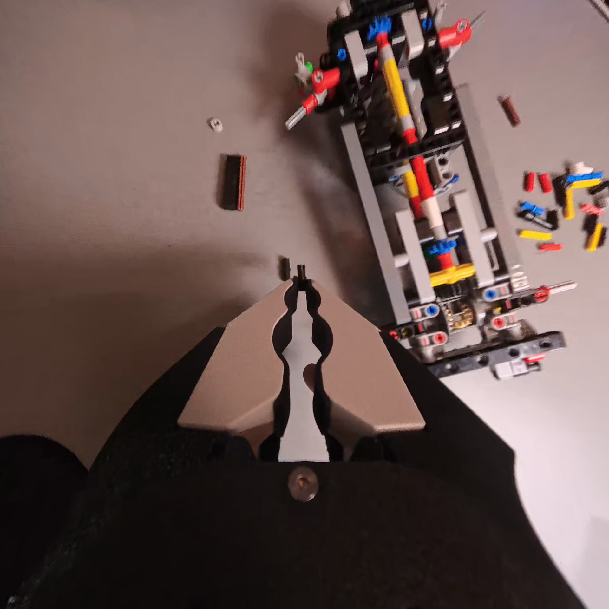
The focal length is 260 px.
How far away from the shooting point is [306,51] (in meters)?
0.200

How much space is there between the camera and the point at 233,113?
189 millimetres

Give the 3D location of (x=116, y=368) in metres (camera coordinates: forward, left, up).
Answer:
(0.163, 0.120, -0.040)

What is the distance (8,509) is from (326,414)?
0.188m

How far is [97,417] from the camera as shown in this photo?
0.520 feet

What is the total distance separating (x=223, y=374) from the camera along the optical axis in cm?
7.7

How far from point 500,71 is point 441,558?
12.70 inches

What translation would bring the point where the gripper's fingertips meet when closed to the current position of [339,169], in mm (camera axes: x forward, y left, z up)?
(39, -26, 86)

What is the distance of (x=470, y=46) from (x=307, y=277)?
24.0 cm

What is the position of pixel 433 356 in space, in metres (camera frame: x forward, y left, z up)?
(0.144, -0.072, -0.029)

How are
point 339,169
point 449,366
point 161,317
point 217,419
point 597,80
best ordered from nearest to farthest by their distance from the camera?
point 217,419 < point 449,366 < point 161,317 < point 339,169 < point 597,80

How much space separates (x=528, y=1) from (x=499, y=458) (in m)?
0.373

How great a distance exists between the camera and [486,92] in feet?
0.687

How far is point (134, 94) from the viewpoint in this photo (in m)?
0.184

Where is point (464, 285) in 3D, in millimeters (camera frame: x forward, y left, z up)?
(145, -91, 11)

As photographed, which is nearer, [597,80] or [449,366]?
[449,366]

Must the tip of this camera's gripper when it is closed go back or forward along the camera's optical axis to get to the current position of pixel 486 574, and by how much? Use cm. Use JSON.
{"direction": "back", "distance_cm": 11.3}

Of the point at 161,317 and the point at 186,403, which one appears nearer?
the point at 186,403

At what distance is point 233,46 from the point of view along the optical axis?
19.5 centimetres

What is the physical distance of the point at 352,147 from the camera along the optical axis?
14.4 cm

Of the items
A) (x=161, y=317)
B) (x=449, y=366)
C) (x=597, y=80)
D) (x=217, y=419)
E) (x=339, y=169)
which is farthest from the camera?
(x=597, y=80)

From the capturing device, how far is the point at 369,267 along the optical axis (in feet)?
0.607

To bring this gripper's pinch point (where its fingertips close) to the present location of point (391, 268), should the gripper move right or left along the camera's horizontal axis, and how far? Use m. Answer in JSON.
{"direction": "right", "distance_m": 0.049}

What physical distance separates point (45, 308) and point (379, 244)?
0.211 metres

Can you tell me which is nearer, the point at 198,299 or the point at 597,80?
the point at 198,299

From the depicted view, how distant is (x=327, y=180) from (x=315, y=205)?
0.022 meters

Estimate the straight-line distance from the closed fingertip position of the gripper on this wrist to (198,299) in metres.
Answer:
0.075
